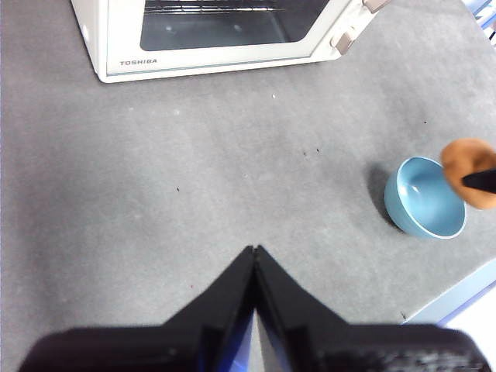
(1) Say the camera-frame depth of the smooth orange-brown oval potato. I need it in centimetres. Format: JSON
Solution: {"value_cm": 39.0}
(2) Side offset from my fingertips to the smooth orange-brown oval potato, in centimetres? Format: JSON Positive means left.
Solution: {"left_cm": -23.3}
